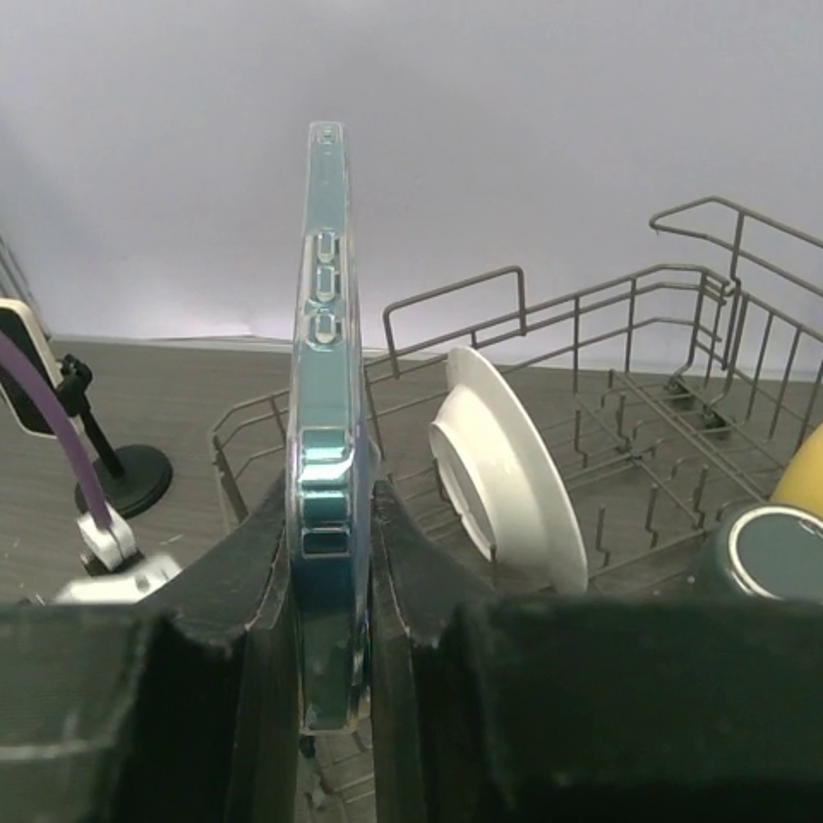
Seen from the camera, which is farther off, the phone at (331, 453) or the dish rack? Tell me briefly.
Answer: The dish rack is more distant.
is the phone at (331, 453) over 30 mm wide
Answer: no
